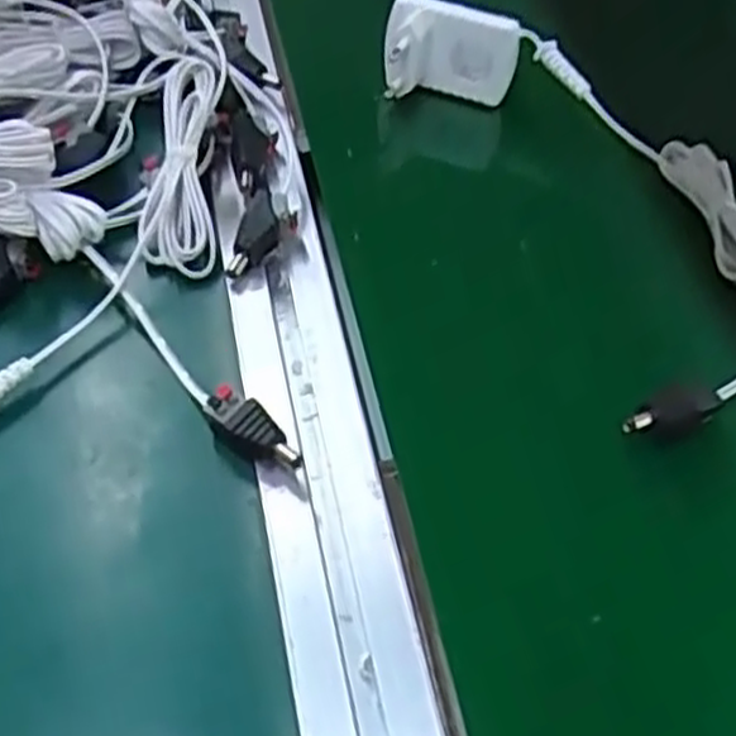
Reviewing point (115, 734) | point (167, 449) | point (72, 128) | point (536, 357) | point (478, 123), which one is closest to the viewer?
point (115, 734)

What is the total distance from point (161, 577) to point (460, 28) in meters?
0.29

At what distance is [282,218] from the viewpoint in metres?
0.38

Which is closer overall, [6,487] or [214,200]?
[6,487]

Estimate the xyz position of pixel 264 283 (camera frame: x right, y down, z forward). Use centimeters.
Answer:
(-4.1, -3.3, 37.2)

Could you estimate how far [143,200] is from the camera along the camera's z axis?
382 mm

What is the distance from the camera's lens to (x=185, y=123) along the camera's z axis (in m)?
0.38

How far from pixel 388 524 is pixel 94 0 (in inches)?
10.79

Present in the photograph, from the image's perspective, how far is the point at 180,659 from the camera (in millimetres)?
271

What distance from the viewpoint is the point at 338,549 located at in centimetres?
30.4

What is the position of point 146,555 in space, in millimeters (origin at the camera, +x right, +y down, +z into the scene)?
(-70, 59, 292)

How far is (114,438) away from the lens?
32.2cm

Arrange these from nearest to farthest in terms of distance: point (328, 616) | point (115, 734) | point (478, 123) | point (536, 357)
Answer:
point (115, 734) < point (328, 616) < point (478, 123) < point (536, 357)

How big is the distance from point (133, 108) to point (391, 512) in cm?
21.0

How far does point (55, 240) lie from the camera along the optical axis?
356 millimetres

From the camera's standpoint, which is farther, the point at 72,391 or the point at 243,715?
the point at 72,391

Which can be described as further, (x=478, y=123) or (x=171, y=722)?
(x=478, y=123)

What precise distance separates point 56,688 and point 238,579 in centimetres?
6.2

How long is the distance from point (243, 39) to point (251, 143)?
0.241ft

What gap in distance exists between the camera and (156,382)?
33.7cm

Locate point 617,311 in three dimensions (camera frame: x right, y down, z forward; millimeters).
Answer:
(133, -30, 519)

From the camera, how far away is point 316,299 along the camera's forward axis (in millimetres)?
374

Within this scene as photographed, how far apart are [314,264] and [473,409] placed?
18.6 cm
